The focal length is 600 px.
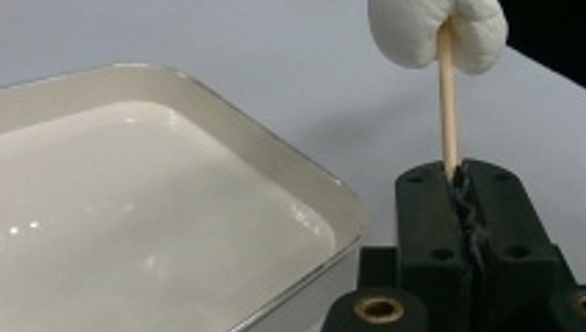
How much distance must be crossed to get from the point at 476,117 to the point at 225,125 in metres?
0.188

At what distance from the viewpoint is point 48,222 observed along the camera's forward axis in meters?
0.243

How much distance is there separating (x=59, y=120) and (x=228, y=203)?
86 millimetres

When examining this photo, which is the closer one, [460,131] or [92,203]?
[92,203]

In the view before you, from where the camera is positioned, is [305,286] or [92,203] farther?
[92,203]

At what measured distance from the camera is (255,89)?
35.9 cm

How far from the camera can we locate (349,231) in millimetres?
264

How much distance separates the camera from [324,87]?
38.2 cm

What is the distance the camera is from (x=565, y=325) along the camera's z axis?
0.064m

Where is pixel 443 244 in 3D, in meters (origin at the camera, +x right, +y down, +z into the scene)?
(0.021, 0.011, 0.081)

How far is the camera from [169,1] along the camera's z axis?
42.6 cm

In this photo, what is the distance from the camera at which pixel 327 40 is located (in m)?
0.440

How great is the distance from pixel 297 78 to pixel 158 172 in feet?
0.435

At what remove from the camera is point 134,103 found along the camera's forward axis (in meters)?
0.315

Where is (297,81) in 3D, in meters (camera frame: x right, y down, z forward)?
(0.004, -0.052, 0.380)

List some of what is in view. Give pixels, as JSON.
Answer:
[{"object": "tan skewer", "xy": [446, 117]}]

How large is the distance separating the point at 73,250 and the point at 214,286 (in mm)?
52

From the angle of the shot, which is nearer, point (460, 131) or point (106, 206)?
point (106, 206)
